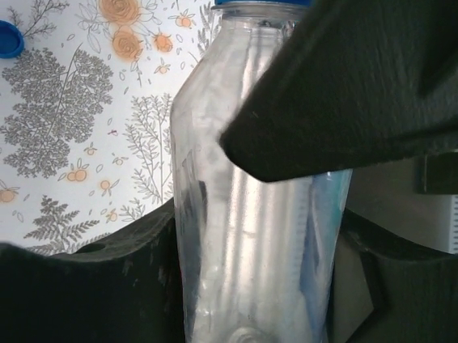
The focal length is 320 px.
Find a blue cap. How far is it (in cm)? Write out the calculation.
Position in the image: (10, 35)
Edges: (11, 23), (11, 57)
Apparent span = 57 - 23 = 34 px
True span ≈ 2.9 cm
Distance = focal length · true span / apparent span = 320 · 2.9 / 34 = 27.3 cm
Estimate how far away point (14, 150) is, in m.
0.284
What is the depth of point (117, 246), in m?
0.076
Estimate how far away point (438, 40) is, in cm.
4.9
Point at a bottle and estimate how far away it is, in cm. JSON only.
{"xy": [258, 241], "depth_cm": 8.0}
